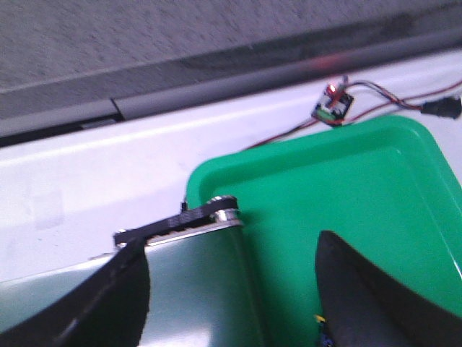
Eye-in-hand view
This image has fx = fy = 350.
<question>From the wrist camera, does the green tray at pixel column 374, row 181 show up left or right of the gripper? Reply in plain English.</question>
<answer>The lateral correction needed for the green tray at pixel column 374, row 181 is to the right.</answer>
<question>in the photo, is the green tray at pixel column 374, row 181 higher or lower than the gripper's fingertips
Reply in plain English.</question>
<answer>The green tray at pixel column 374, row 181 is higher in the photo.</answer>
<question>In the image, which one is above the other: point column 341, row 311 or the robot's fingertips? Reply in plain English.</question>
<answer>In the image, the robot's fingertips are above point column 341, row 311.</answer>
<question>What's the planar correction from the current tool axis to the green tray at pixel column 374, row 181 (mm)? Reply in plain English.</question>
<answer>Aligning the claw with the green tray at pixel column 374, row 181 in the end effector's frame takes 146 mm to the right and 75 mm down.</answer>
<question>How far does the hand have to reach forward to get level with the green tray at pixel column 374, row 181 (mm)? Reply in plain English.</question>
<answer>Counting only the direction the gripper points, the green tray at pixel column 374, row 181 is ahead of the jaw tips by 245 mm.</answer>
